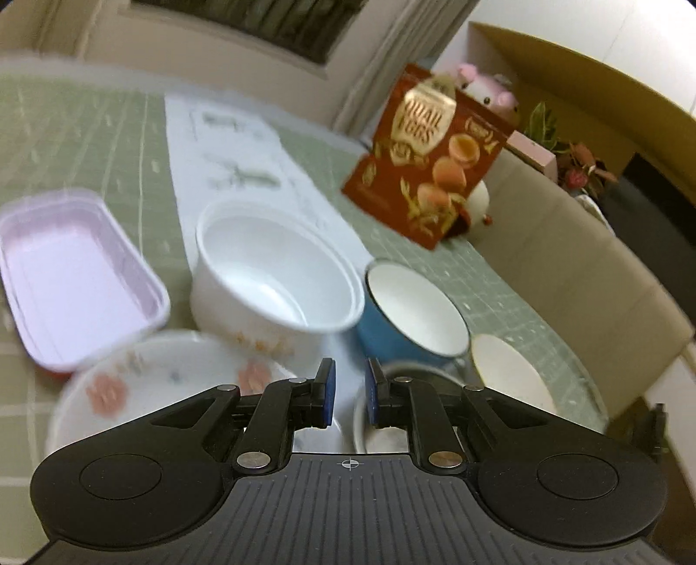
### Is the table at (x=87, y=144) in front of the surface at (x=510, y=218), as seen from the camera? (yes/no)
Yes.

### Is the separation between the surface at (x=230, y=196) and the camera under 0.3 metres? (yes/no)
No.

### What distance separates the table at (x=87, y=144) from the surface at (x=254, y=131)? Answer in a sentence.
The distance of the table at (x=87, y=144) from the surface at (x=254, y=131) is about 0.453 metres.

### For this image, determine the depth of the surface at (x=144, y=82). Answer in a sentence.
The distance between the lens and the surface at (x=144, y=82) is 0.670 metres.

